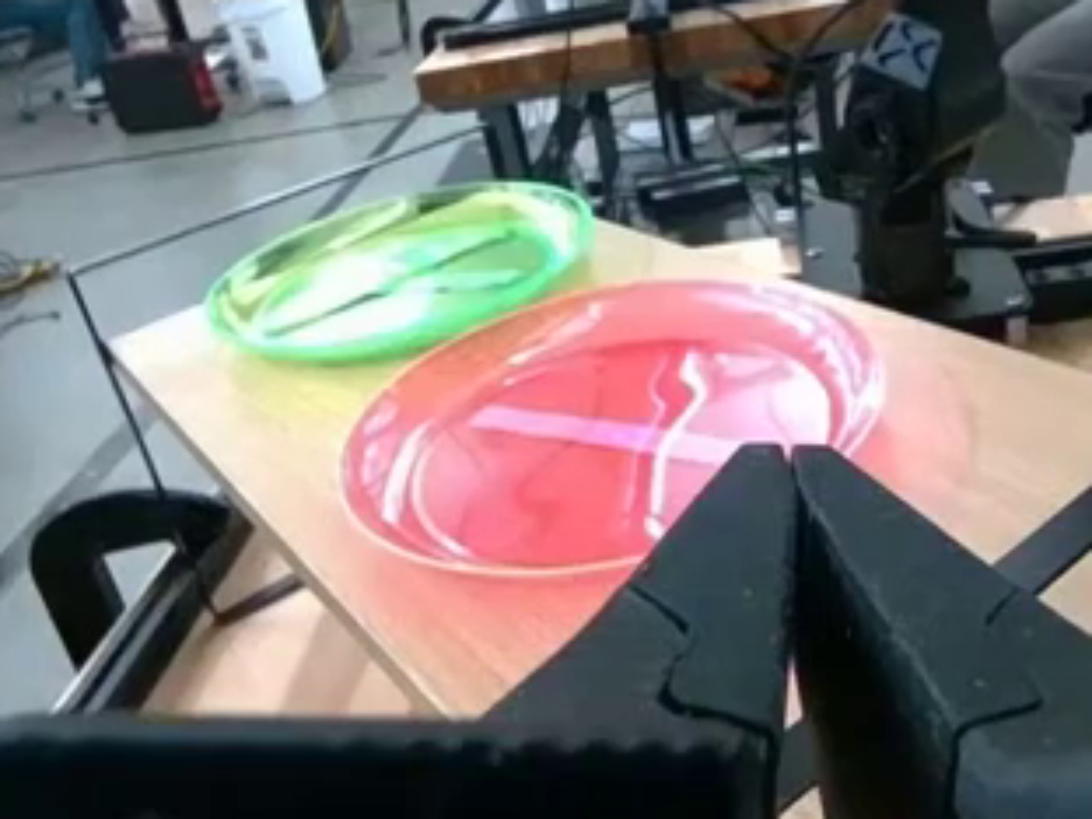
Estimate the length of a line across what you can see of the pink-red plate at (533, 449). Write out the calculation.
Actual span ≈ 15.8 cm
Edges: (368, 532), (842, 316)
Span in the image = √((842 − 368)² + (532 − 316)²) = 521 px
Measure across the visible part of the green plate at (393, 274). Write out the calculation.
Actual span ≈ 15.4 cm
Edges: (210, 323), (591, 228)
Span in the image = √((591 − 210)² + (323 − 228)²) = 393 px
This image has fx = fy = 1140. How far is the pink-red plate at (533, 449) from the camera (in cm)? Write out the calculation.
Depth = focal length × actual span / span in the image = 1140 × 15.8 / 521 = 34.6 cm
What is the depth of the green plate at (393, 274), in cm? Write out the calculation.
Depth = focal length × actual span / span in the image = 1140 × 15.4 / 393 = 44.7 cm
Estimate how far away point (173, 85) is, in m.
4.70
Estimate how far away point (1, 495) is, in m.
2.38
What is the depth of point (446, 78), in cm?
161.1
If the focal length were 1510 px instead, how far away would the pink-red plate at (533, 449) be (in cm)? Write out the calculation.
Depth = focal length × actual span / span in the image = 1510 × 15.8 / 521 = 45.8 cm
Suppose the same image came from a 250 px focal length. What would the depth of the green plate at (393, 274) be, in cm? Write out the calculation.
Depth = focal length × actual span / span in the image = 250 × 15.4 / 393 = 9.8 cm
